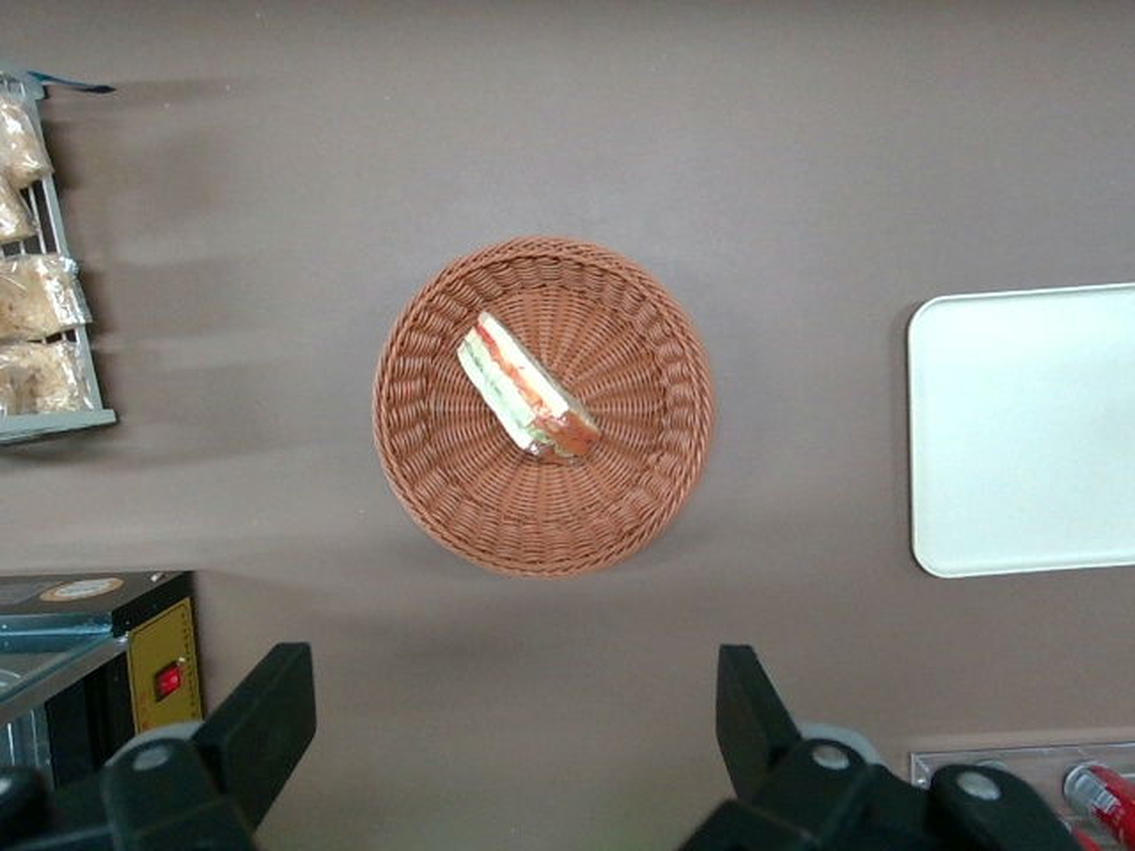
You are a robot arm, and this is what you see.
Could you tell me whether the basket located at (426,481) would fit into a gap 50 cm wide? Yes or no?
yes
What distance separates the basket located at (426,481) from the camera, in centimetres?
approximately 62.4 cm
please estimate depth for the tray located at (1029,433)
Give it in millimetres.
approximately 643 mm
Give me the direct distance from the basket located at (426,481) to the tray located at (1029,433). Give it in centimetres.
approximately 56.4 cm
